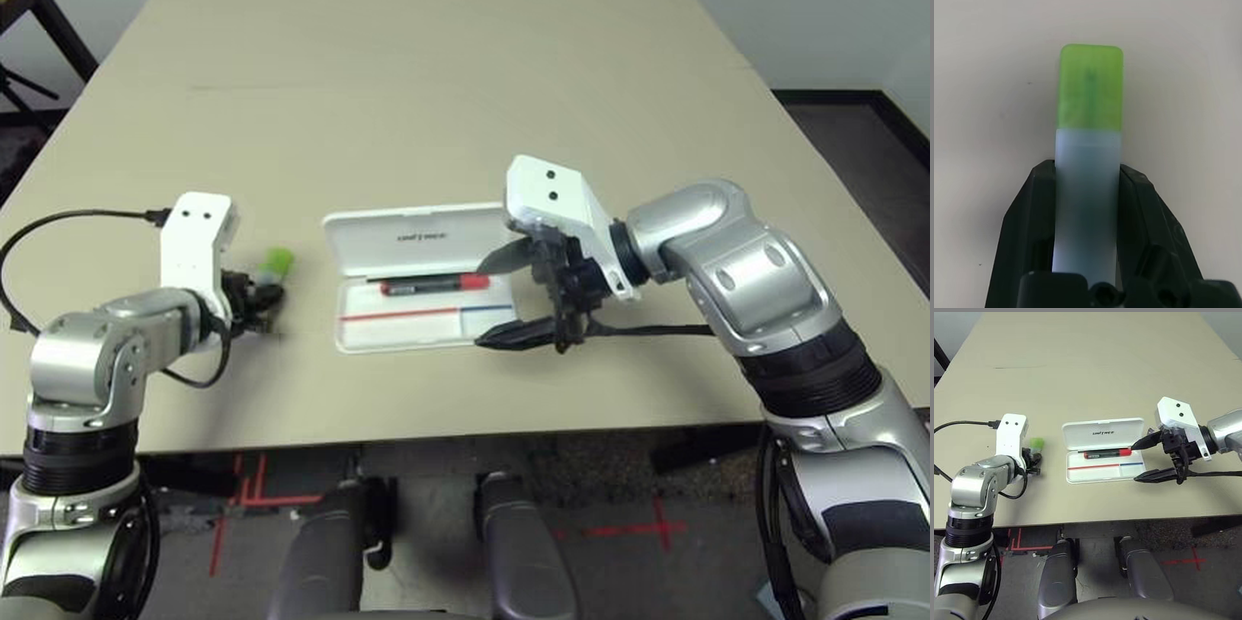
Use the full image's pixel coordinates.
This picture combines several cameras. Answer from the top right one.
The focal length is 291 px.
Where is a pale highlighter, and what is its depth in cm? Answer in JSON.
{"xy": [1087, 169], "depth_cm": 10.6}
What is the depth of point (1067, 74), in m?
0.108
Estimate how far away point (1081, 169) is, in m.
0.106
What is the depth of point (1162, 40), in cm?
12.2
